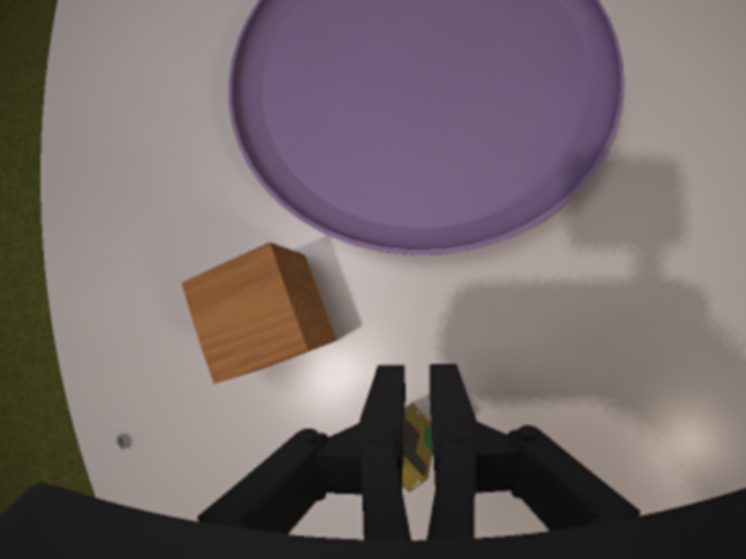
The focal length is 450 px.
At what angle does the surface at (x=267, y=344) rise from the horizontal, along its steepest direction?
0 degrees

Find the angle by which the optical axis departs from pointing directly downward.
11 degrees

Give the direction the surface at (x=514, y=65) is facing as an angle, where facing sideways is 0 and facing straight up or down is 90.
90 degrees

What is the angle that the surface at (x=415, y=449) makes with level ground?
90 degrees

